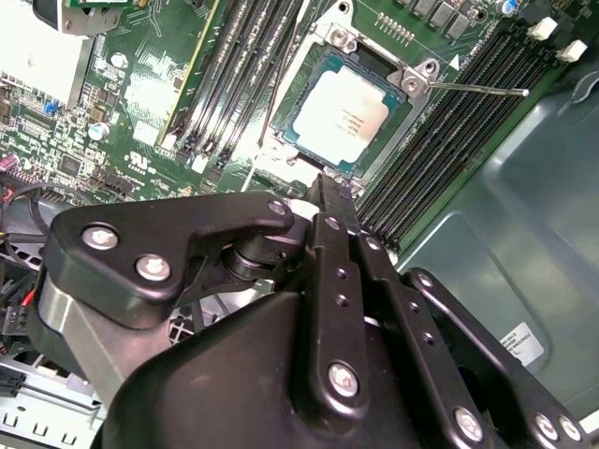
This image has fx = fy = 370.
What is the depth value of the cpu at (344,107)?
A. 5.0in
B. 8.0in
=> B
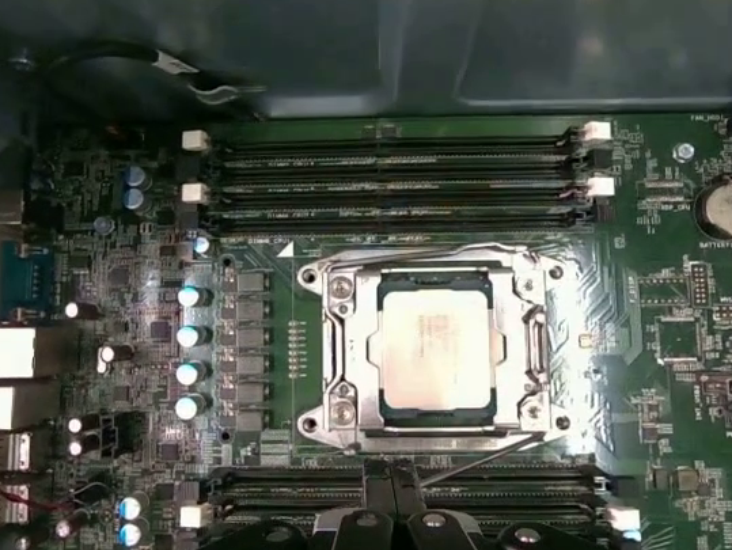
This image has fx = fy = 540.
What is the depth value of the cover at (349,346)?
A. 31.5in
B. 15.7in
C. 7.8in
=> C
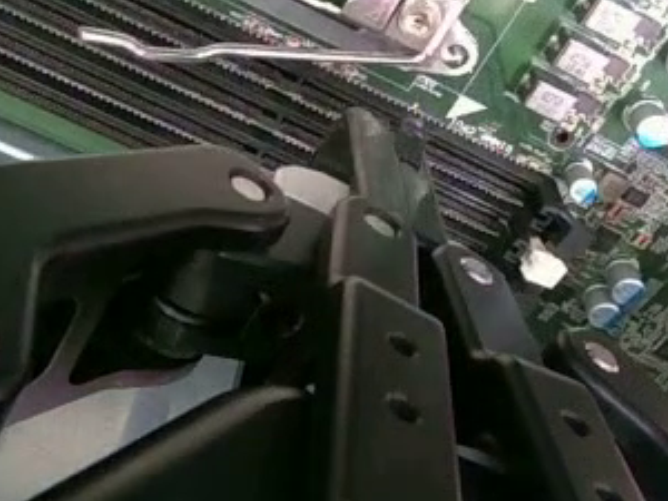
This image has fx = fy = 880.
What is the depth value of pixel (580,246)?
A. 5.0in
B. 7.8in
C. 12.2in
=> B
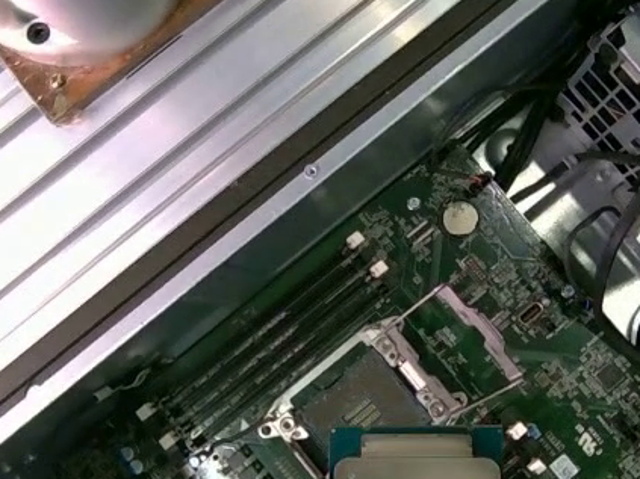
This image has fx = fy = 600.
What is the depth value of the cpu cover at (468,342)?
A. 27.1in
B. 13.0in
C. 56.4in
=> B
